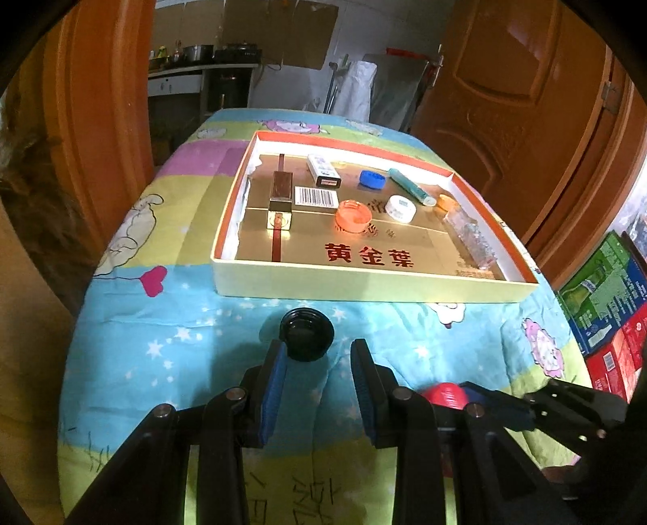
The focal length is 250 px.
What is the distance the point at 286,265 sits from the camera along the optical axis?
0.130 m

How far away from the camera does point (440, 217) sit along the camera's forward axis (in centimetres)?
26.4

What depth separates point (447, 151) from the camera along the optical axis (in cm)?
80.1

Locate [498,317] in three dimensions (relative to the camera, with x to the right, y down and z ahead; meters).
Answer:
(0.166, 0.033, 0.188)

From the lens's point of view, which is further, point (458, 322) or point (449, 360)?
point (458, 322)

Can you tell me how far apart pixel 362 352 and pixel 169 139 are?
1936 millimetres

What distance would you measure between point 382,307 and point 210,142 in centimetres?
32.7

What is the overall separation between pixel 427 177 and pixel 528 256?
211 millimetres

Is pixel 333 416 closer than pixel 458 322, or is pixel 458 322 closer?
pixel 333 416

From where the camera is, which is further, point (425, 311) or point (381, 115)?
point (381, 115)

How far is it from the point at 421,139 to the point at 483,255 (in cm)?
103.6

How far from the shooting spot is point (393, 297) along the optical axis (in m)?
0.165

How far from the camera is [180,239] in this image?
168mm

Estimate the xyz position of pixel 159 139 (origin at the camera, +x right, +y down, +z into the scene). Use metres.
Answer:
(-1.141, -1.011, 1.270)

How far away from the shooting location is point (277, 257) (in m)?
0.176

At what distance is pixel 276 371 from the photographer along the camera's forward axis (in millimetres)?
93

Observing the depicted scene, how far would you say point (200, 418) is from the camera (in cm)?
6.8
